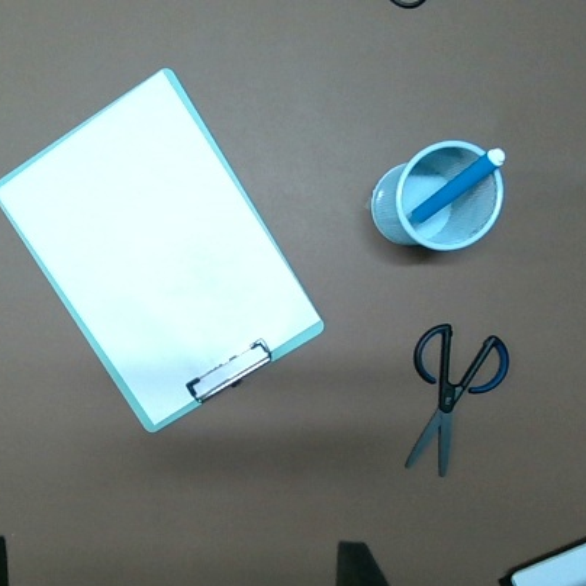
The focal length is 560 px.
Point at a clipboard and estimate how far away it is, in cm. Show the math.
Pixel: (131, 211)
Opposite edges: (79, 126), (239, 382)
Size in the image = √((239 - 79)² + (382 - 126)²) = 302 px
Real size ≈ 30.9 cm
Depth = focal length · real size / size in the image = 560 · 30.9 / 302 = 57.3 cm
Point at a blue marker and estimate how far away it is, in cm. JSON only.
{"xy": [486, 166], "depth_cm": 45.1}
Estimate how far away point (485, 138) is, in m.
0.552
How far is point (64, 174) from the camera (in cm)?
57.5
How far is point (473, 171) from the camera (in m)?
0.461
